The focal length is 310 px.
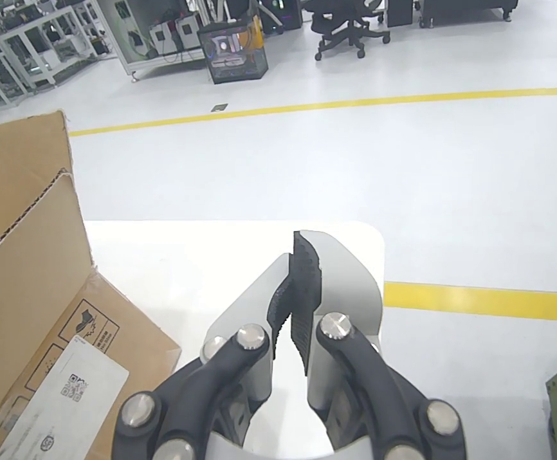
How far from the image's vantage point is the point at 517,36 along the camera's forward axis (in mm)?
1892

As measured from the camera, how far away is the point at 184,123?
6.734ft

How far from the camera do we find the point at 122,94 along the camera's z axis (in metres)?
2.685

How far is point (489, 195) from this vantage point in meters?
1.106

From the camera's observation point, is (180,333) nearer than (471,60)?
Yes

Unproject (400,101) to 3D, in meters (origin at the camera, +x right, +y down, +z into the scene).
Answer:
(0.640, -0.684, 1.660)

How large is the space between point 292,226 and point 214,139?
5.183ft

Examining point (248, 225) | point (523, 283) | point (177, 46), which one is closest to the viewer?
point (248, 225)

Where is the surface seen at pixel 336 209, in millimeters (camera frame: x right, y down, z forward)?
(220, -78, 1243)

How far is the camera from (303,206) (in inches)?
51.03

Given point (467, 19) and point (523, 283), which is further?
point (467, 19)

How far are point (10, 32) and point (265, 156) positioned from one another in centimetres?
358.5

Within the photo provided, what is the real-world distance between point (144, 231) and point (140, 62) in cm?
312.3

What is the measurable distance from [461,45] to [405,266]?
181.7 centimetres

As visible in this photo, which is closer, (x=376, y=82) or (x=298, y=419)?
(x=298, y=419)

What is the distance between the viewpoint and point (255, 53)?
2.243 m

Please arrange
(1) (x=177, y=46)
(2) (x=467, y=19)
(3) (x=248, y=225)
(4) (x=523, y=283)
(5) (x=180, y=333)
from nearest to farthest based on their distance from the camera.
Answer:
(5) (x=180, y=333) → (3) (x=248, y=225) → (4) (x=523, y=283) → (2) (x=467, y=19) → (1) (x=177, y=46)

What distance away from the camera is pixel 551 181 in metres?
1.087

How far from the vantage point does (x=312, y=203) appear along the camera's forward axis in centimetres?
129.4

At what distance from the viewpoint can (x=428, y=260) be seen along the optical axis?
3.232ft

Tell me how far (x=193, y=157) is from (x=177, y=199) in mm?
332

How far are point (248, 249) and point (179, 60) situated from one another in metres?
3.091

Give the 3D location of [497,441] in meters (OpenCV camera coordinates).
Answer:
(0.504, 0.486, 0.620)
